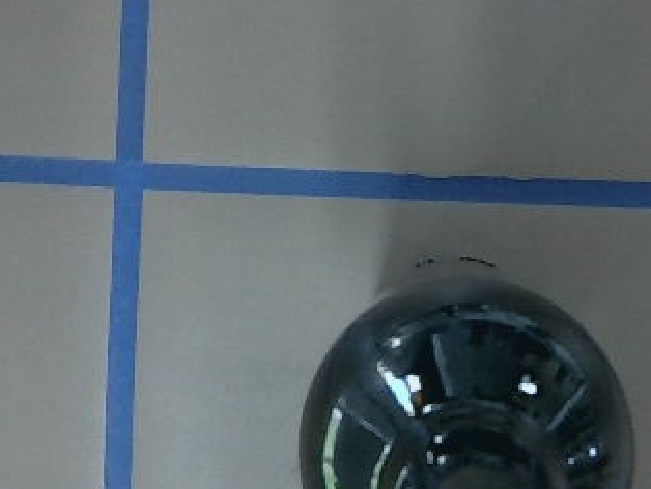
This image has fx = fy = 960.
### What depth does the camera see the spot at (442,158) at?
0.351 meters

### What depth does the camera see the spot at (600,257) at?
0.346 meters

### What depth does the camera see the spot at (558,119) at?
0.345 meters

### What depth does the camera see the spot at (144,183) at?
0.363 meters

### What depth does the camera see the spot at (282,77) at?
0.355 meters

### What depth does the camera see the spot at (229,189) at?
0.360 meters

